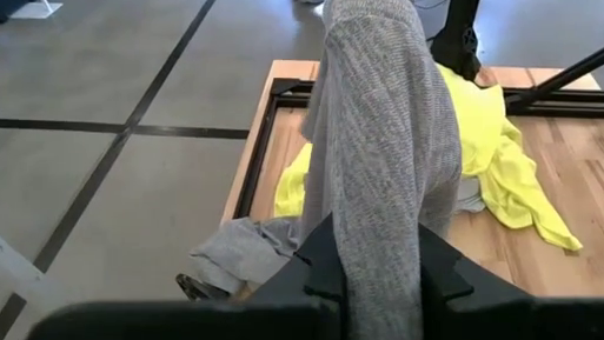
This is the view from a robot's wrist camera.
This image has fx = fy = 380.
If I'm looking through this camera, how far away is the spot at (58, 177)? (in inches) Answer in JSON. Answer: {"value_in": 75.0}
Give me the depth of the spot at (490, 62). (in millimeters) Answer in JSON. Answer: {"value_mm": 2294}
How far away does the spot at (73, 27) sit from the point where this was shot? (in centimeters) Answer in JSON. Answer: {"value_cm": 296.2}
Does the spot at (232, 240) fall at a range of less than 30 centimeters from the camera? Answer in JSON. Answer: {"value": false}
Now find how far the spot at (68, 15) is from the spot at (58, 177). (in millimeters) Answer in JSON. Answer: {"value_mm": 1869}
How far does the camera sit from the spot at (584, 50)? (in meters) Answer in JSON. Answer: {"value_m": 2.328}
